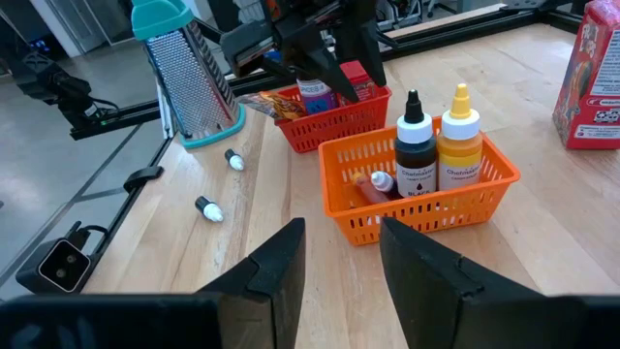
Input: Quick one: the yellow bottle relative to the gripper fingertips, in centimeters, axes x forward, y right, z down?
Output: (13.3, 10.3, -4.8)
